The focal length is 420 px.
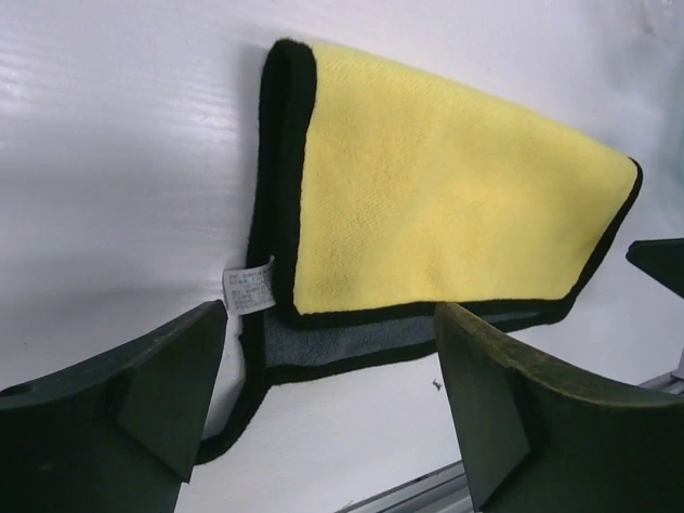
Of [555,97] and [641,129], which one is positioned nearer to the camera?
[555,97]

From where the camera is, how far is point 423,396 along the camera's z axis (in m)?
0.27

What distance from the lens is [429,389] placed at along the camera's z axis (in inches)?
10.77

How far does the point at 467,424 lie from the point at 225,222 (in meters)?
0.12

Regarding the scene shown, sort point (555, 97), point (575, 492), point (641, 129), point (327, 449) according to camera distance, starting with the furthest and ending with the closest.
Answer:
point (641, 129) → point (555, 97) → point (327, 449) → point (575, 492)

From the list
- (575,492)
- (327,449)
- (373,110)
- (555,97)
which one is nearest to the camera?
(575,492)

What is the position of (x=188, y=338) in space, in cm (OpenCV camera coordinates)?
(-4.1, 2.2, 11.4)

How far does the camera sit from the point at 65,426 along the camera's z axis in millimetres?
65

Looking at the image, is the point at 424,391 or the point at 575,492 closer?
the point at 575,492

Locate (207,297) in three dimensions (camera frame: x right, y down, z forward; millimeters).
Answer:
(-56, 17, 175)

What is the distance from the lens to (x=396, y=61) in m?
0.20

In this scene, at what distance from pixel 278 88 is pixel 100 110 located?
64 mm

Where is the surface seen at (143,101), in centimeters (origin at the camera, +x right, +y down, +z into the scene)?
(-6.9, -5.4, 14.7)

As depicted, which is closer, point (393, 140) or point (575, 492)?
point (575, 492)

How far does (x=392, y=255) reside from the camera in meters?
0.22

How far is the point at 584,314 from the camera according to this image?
1.250ft

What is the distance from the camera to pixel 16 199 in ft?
0.44

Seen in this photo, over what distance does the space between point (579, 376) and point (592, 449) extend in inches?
1.14

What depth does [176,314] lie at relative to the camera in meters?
0.17

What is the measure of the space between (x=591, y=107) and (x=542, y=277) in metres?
0.13

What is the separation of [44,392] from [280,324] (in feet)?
0.41

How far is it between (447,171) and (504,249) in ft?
0.28

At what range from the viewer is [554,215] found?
0.967ft
